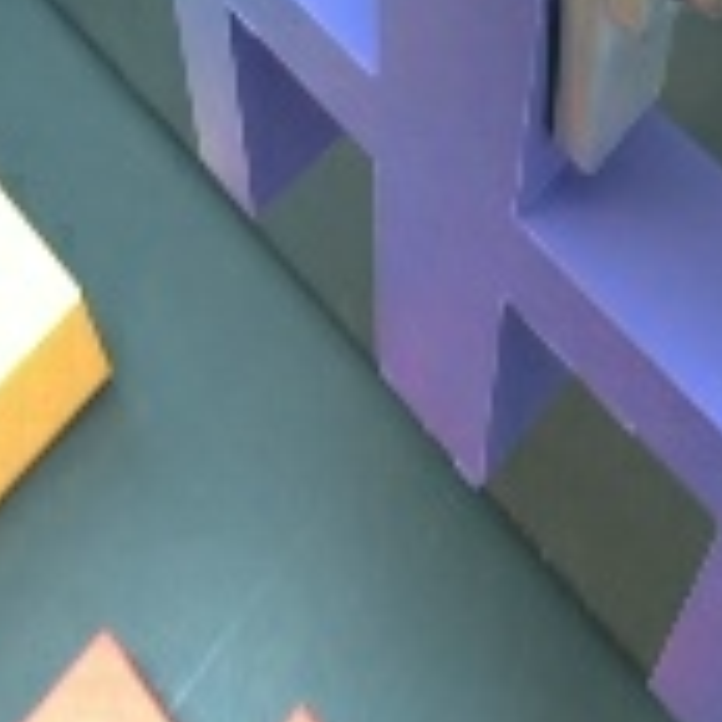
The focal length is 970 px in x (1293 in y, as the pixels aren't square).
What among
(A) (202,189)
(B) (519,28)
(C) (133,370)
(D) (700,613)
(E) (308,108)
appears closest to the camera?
(B) (519,28)

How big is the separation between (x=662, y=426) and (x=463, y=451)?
0.063 m

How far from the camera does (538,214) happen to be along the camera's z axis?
0.483ft

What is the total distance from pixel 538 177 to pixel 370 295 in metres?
0.261

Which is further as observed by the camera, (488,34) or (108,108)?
(108,108)

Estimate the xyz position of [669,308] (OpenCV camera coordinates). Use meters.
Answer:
(0.045, -0.006, 0.140)

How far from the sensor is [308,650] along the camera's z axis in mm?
379

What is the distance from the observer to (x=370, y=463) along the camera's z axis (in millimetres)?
403

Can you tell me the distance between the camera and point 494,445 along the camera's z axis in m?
0.195

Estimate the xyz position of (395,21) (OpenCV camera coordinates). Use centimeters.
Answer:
(0.5, -3.9, 14.7)

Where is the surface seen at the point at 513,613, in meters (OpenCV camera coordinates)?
(0.059, 0.072, 0.380)

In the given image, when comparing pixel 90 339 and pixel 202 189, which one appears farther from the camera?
pixel 202 189

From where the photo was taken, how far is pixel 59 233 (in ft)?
1.460

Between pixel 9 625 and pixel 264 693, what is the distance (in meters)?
0.098

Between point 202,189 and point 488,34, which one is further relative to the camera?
point 202,189

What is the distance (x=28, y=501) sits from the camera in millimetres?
402

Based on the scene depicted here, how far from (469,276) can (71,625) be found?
267 mm

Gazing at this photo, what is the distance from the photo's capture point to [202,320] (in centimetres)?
42.7

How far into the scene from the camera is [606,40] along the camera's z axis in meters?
0.122

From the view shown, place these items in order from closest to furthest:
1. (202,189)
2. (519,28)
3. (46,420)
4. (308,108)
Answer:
(519,28)
(308,108)
(46,420)
(202,189)

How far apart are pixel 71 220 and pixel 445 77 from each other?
0.335m

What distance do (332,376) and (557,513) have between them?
0.104 m

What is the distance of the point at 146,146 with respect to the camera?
460mm
